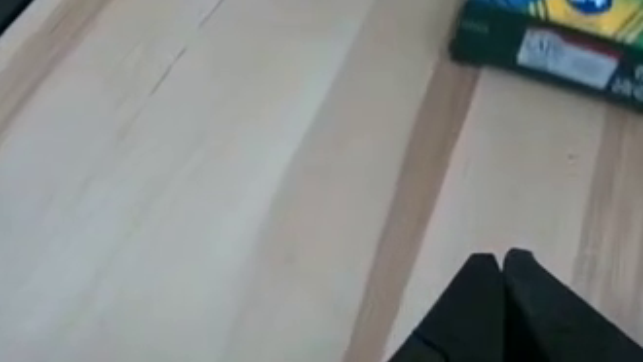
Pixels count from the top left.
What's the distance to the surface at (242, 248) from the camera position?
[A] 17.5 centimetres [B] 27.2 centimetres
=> A
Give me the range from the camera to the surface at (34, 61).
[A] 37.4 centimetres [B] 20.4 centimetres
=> B
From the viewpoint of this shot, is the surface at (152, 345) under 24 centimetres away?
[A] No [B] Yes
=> B
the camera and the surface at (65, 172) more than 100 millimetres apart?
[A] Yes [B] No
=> A
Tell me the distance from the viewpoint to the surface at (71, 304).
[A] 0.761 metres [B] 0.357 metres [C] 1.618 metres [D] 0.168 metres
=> D
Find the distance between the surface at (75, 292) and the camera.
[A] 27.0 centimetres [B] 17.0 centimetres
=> B
